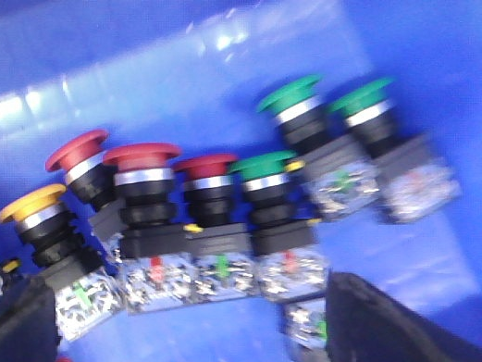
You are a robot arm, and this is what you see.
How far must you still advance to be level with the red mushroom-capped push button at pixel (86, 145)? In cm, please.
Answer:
Something like 13.2 cm.
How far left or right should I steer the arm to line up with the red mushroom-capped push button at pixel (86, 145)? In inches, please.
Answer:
Approximately 1.9 in to the left.
